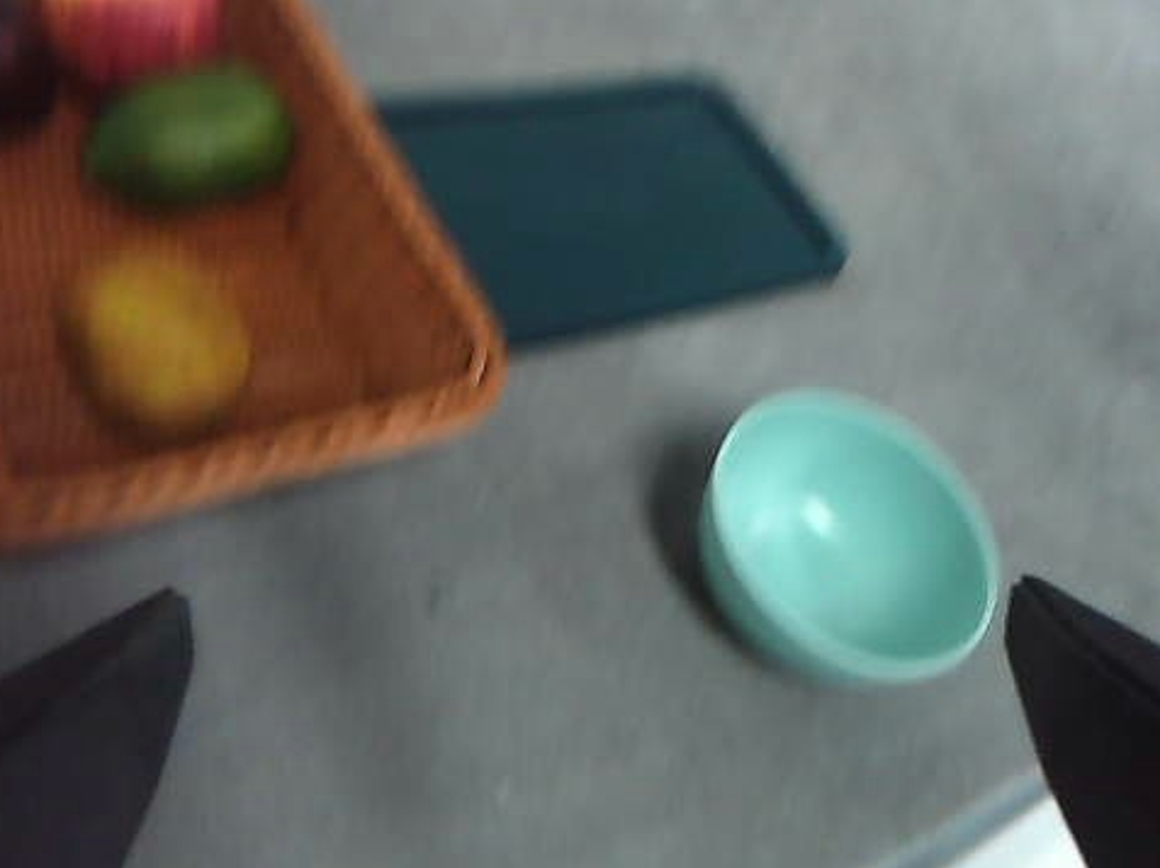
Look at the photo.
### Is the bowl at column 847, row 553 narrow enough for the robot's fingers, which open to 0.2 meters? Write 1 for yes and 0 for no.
1

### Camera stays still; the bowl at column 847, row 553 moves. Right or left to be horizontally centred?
left

